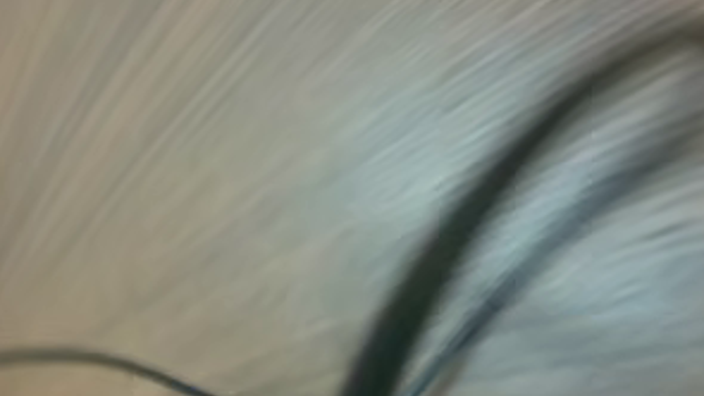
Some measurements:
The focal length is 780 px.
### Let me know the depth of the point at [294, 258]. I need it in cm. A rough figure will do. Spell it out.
twenty-five centimetres

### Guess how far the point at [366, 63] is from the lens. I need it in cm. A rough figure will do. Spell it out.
twenty-two centimetres

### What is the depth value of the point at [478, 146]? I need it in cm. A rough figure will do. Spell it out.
nineteen centimetres

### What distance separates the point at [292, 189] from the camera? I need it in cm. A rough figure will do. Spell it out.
twenty-five centimetres

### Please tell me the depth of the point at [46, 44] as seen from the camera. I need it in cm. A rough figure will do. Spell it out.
thirty-nine centimetres

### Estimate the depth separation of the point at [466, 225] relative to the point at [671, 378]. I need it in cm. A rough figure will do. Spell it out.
four centimetres

